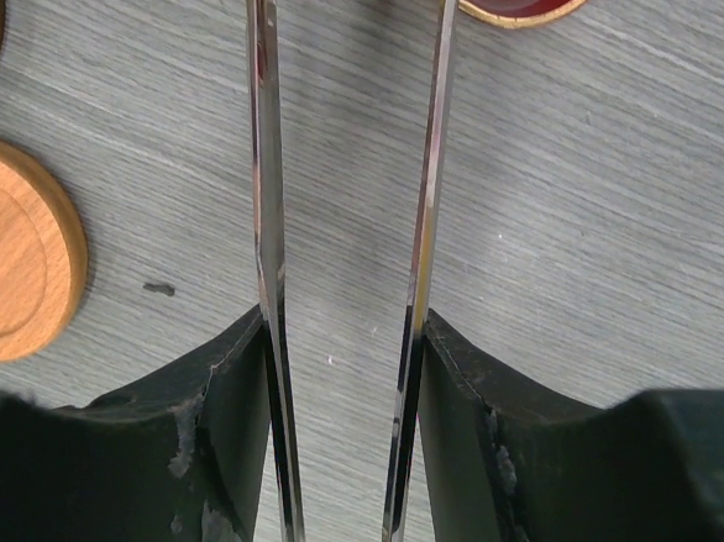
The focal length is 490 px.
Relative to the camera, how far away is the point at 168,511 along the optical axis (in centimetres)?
6.5

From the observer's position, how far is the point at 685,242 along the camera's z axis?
0.185 m

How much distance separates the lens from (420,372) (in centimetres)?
13.1

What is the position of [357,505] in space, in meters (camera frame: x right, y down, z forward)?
(-0.002, 0.109, 0.226)

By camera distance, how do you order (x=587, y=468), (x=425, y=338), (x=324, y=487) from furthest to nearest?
1. (x=324, y=487)
2. (x=425, y=338)
3. (x=587, y=468)

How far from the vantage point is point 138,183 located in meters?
0.184

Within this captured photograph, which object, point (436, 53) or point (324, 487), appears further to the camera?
point (324, 487)

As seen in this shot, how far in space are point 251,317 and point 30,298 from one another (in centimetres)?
11.5

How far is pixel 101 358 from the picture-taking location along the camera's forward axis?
8.19 inches

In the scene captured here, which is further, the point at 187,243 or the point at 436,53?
the point at 187,243

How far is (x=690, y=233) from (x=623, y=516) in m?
0.179

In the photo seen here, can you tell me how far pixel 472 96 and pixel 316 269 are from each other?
0.087 meters

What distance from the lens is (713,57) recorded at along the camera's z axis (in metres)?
0.165

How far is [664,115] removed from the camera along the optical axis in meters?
0.171

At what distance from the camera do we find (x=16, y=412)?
1.52 inches

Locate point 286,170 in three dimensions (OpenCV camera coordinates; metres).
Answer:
(-0.029, -0.038, 0.181)

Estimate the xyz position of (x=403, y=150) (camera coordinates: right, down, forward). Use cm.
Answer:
(1.5, -4.5, 17.8)

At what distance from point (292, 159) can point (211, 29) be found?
53 millimetres

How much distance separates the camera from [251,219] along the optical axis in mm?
187

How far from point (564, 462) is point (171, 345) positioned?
186 millimetres

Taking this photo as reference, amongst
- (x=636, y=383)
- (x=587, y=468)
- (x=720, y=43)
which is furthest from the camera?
(x=636, y=383)

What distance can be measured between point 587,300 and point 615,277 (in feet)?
0.046
